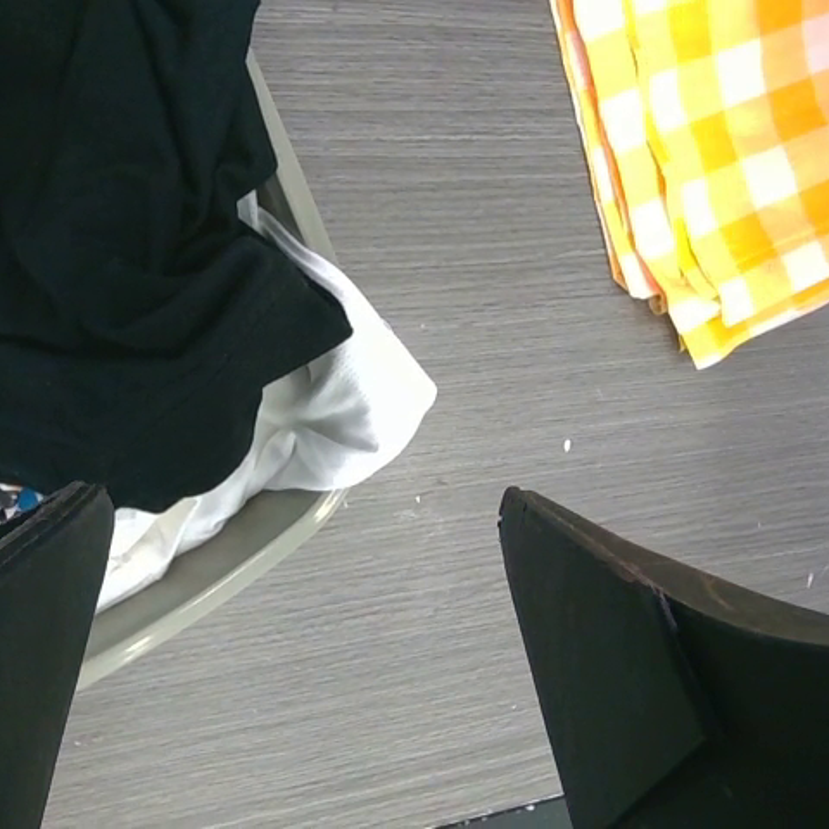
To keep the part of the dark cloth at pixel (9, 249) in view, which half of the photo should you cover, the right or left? right
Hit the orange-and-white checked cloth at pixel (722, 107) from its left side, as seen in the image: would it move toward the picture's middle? no
